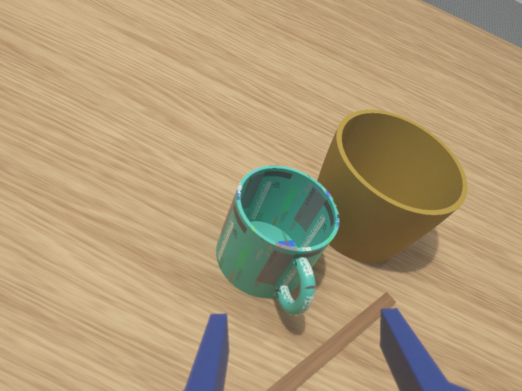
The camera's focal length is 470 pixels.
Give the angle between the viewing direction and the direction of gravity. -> 44°
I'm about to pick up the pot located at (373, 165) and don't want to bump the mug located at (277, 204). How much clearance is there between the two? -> 1.5 cm
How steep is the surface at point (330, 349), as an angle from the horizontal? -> 0°
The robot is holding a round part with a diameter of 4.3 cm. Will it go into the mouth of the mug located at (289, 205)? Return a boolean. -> true
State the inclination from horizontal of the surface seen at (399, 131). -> 85°
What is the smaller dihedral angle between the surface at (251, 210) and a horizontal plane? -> 88°
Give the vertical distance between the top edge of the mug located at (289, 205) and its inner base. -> 6.4 cm
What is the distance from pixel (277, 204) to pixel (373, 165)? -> 11.7 cm
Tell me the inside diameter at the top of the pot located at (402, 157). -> 10.4 cm
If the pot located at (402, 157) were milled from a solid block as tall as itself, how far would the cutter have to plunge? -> 8.1 cm
